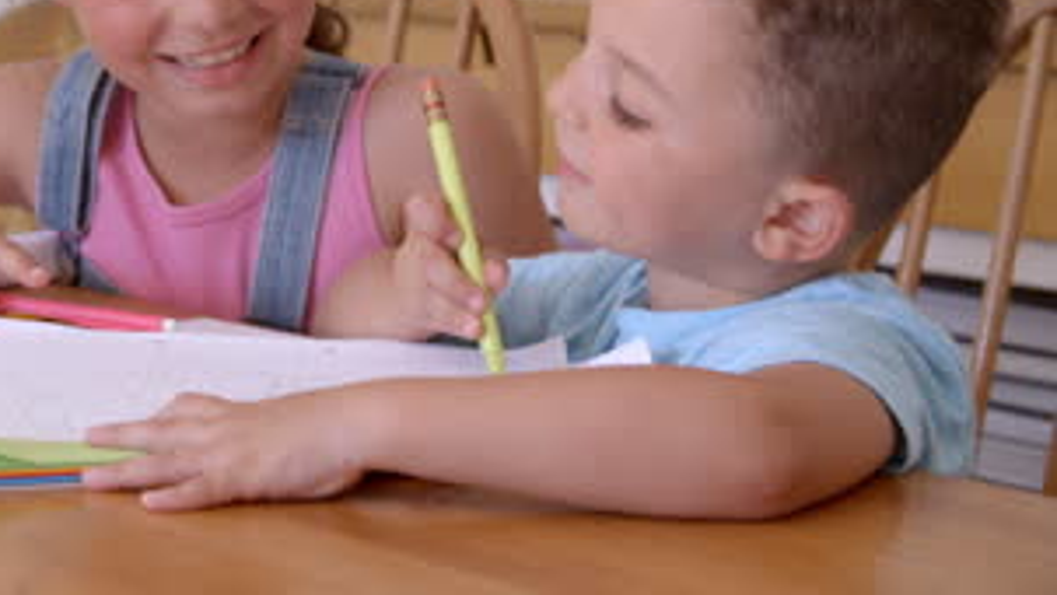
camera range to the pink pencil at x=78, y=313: 1.42 metres
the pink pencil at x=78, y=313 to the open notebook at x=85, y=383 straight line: 0.18 metres
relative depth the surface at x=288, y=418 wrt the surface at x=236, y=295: -0.64 metres
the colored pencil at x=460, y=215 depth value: 1.28 metres
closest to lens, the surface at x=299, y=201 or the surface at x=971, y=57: the surface at x=971, y=57
